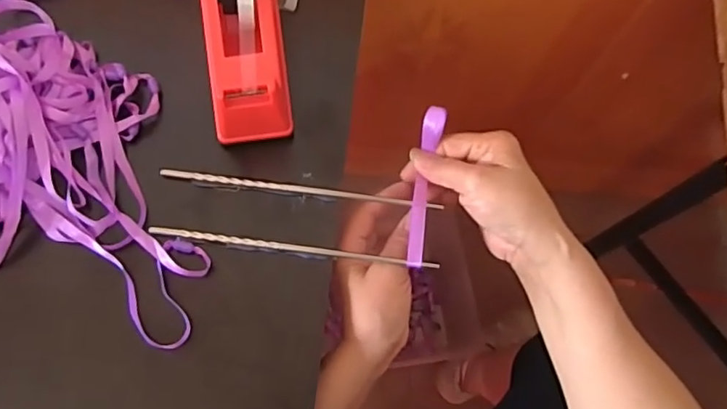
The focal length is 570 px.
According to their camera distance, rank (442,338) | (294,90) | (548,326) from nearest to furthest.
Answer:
(548,326), (294,90), (442,338)

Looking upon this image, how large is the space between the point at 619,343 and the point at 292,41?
34.5 cm

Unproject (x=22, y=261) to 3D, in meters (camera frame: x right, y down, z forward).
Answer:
(-0.275, 0.045, 0.427)

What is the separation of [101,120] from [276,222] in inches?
6.72

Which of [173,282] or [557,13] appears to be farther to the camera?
[557,13]

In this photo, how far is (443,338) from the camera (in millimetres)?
1208

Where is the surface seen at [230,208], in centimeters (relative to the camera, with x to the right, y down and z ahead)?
(-10.7, 0.3, 44.7)

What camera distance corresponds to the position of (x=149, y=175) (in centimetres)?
45.5

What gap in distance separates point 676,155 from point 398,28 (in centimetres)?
72.6

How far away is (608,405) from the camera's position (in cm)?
40.7

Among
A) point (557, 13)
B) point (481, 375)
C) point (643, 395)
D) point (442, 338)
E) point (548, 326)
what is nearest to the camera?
point (643, 395)

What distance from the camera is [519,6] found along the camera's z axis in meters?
0.74

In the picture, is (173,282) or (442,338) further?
(442,338)

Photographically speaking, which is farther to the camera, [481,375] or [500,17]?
[481,375]

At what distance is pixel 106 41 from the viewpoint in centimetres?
49.5

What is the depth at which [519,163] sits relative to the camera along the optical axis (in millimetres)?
437

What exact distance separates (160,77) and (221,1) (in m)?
0.10

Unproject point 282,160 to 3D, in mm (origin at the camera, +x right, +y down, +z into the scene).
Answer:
(-68, -35, 467)

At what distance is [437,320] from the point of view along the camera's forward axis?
3.983ft

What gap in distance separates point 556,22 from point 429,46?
0.15 m

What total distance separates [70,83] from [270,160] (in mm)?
180

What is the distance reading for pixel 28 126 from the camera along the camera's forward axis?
1.376ft

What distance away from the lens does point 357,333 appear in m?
0.43
